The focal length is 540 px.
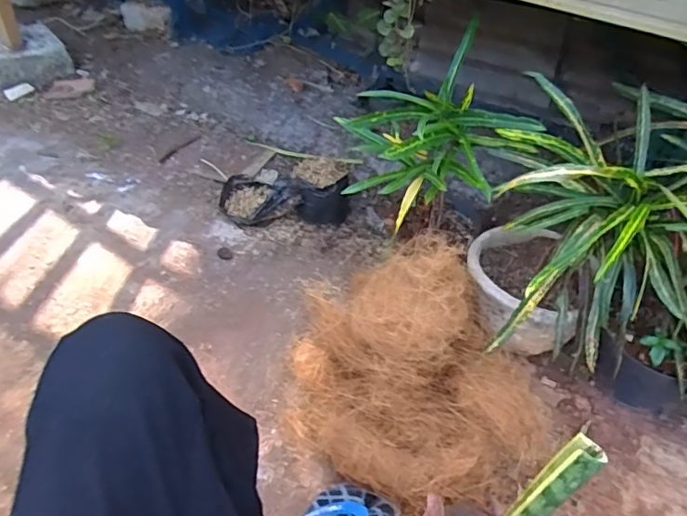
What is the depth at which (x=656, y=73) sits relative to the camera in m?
1.205

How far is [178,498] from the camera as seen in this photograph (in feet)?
1.262

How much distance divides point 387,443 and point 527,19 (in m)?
1.334

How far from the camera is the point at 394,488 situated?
728 mm

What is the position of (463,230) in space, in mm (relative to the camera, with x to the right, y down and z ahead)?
(224, -53, 1014)

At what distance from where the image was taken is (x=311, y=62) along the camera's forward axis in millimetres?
1646

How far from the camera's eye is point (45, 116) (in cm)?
141.6

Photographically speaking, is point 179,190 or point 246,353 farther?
point 179,190

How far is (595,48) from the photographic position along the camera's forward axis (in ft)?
4.123

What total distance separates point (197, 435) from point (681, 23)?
0.708 m

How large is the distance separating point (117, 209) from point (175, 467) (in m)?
0.910

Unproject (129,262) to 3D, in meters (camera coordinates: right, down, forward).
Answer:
(-0.416, 0.006, 1.065)

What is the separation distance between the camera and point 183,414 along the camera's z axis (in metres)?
0.403

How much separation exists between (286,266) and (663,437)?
705 mm

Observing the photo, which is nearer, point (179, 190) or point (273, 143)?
point (179, 190)

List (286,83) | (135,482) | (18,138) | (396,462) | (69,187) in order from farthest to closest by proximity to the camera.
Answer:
(286,83)
(18,138)
(69,187)
(396,462)
(135,482)

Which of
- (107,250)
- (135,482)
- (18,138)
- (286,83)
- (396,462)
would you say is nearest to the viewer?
(135,482)

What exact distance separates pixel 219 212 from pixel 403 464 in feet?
2.209

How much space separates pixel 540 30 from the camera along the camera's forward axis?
5.123 feet

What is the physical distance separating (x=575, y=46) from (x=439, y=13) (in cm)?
35.2

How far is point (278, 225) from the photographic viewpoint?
45.31 inches

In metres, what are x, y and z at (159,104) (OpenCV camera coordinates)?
(-0.498, -0.417, 1.460)

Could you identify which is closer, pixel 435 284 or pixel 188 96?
pixel 435 284
